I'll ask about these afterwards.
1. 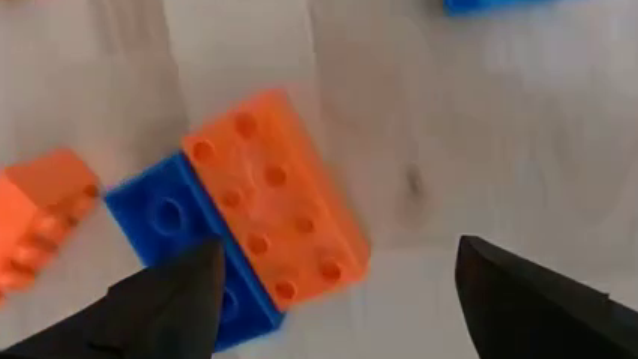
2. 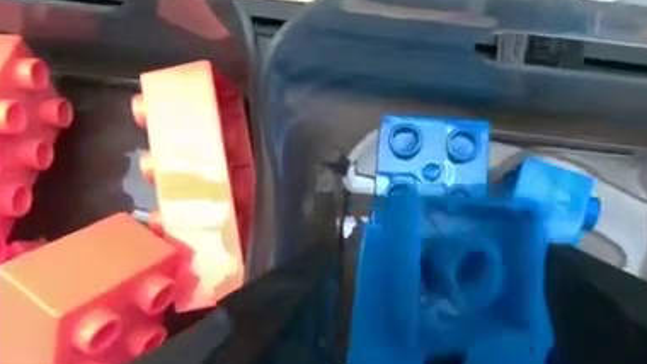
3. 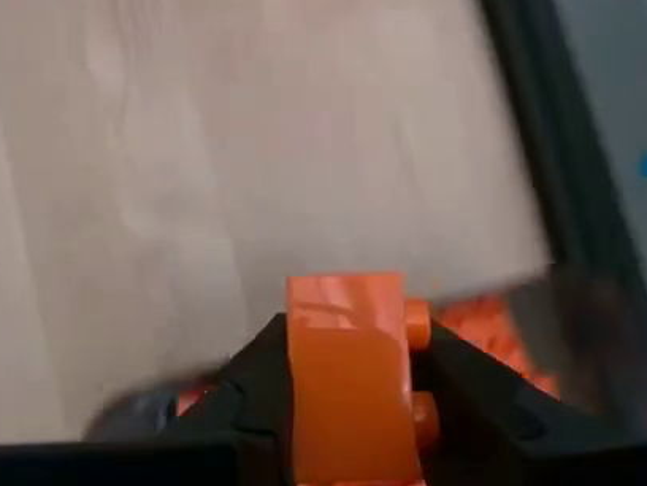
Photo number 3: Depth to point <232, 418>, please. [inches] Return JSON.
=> {"answer_in": 2.4}
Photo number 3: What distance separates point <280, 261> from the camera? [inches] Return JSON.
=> {"answer_in": 9.9}
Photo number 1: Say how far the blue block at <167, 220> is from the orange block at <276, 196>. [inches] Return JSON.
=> {"answer_in": 1.5}
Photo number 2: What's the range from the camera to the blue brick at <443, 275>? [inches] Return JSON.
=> {"answer_in": 4.9}
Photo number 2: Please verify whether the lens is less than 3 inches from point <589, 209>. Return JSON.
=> {"answer": false}
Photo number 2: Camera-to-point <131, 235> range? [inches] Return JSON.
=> {"answer_in": 5.7}
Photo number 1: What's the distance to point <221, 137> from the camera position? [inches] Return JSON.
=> {"answer_in": 5.5}
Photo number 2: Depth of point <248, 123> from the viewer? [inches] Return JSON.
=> {"answer_in": 6.4}
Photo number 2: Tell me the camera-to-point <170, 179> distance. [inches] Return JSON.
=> {"answer_in": 6.0}
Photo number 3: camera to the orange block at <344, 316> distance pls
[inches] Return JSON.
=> {"answer_in": 3.1}
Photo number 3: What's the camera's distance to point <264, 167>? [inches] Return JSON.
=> {"answer_in": 10.0}
